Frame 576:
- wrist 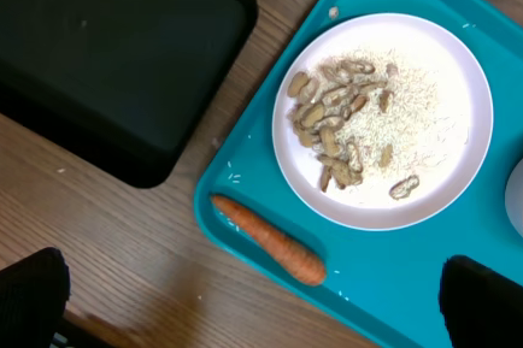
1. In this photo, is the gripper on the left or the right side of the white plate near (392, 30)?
Left
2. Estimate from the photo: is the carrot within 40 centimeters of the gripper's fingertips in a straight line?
Yes
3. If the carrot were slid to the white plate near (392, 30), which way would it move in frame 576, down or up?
Up
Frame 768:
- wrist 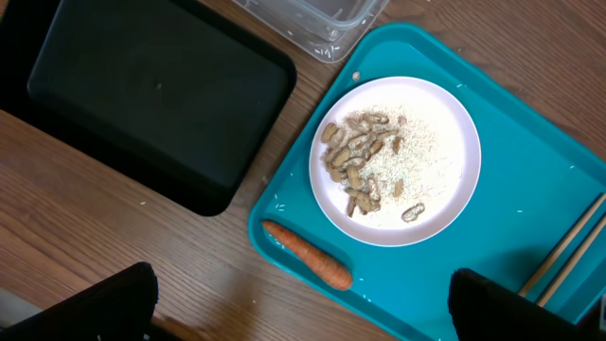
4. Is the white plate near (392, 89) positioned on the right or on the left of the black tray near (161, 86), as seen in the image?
Right
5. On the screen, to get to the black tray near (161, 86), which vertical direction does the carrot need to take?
Up
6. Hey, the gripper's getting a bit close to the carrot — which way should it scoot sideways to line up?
Right
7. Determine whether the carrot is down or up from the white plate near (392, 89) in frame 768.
Down
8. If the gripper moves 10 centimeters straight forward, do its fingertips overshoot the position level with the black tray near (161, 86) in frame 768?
No
